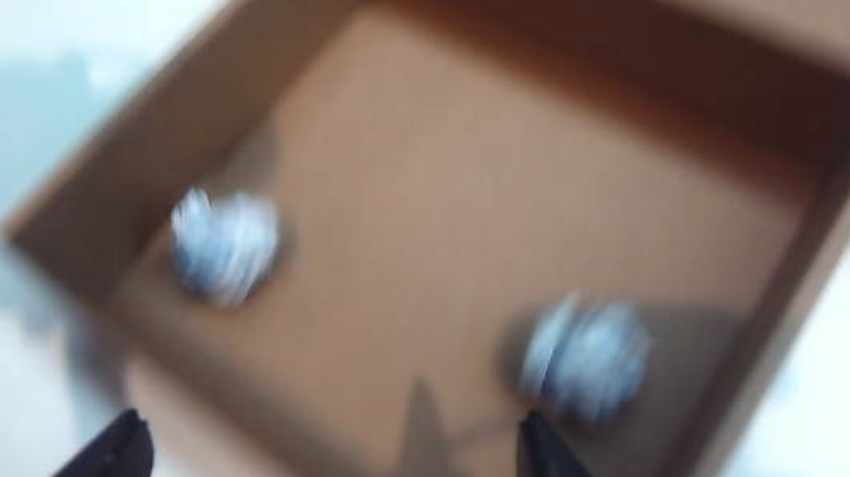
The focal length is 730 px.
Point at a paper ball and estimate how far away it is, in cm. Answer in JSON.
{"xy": [224, 239], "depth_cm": 25.5}
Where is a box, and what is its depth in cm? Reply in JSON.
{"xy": [586, 47], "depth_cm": 27.7}
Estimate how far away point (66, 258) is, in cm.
25.1
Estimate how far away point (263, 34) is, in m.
0.277
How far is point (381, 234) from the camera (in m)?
0.272
